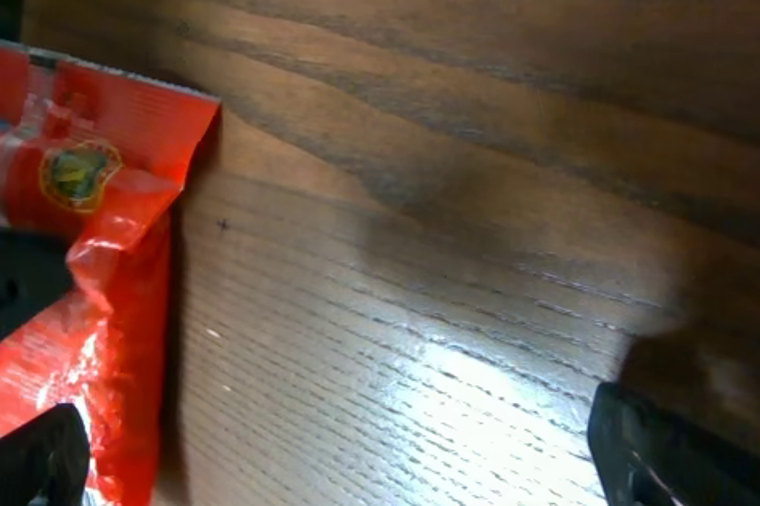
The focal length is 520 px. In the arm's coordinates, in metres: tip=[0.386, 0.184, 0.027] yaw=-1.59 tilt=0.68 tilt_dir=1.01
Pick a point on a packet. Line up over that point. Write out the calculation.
Packet: at (113, 283)
Spot straight below the gripper: (415, 379)
Offset right in the picture ≈ -0.087 m
Offset up in the picture ≈ 0.018 m
Picture right, in the arm's axes = (cos(yaw), sin(yaw)) = (cos(-1.59), sin(-1.59)) = (-0.019, -1.000)
Picture up, in the arm's axes = (-sin(yaw), cos(yaw)) = (1.000, -0.019)
Move = offset right * picture right + offset up * picture up = -0.087 * (-0.019, -1.000) + 0.018 * (1.000, -0.019) = (0.020, 0.087) m
Goal = tip + move = (0.386, 0.184) + (0.020, 0.087) = (0.406, 0.271) m
Length of the move = sqrt(0.020^2 + 0.087^2) = 0.089 m
Lined up before moving (within 0.02 m)? 0.089 >= 0.02, so no
